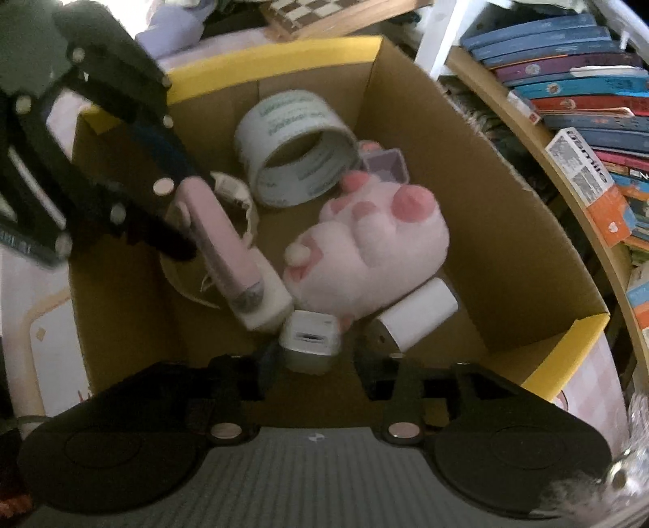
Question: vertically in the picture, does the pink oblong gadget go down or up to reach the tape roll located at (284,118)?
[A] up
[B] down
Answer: [A] up

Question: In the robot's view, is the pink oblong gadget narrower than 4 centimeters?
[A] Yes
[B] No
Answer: [A] Yes

